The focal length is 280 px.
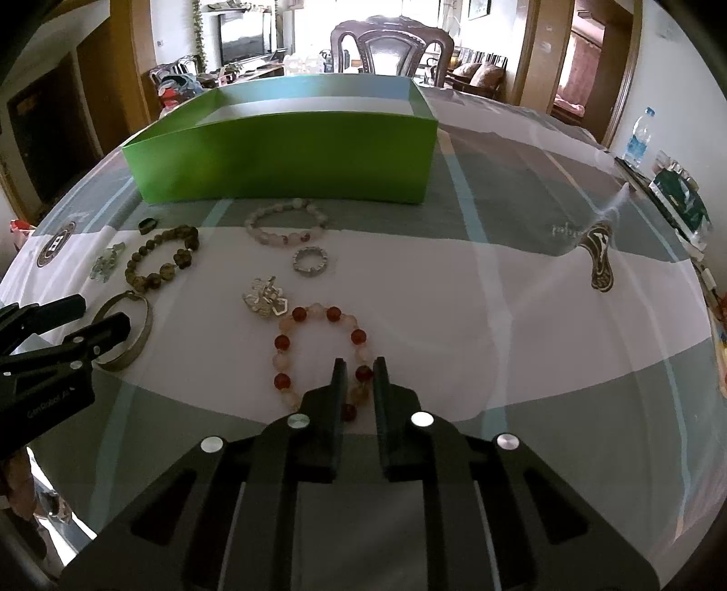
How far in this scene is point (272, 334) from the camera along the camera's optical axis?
5.60 inches

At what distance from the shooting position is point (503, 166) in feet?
0.930

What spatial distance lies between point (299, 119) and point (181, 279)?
0.443ft

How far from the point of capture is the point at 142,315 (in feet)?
0.474

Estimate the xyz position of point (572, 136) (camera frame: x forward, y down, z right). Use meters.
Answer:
(0.463, -0.400, 0.537)

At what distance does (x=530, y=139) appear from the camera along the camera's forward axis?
14.39 inches

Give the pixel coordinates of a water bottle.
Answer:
[639,137]

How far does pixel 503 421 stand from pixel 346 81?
0.391 m

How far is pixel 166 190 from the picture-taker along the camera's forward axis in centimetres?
20.4

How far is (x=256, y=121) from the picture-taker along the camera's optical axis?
15.9 centimetres

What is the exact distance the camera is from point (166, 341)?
0.443 ft

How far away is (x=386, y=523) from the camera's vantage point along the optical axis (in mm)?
87

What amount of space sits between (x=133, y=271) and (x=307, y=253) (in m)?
0.144

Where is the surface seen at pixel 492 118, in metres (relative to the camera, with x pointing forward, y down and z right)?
(0.368, -0.302, 0.227)

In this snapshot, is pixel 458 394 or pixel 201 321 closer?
pixel 458 394

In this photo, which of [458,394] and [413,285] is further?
[413,285]

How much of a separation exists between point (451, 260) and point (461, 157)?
18.3cm

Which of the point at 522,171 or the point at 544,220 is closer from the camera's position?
the point at 544,220
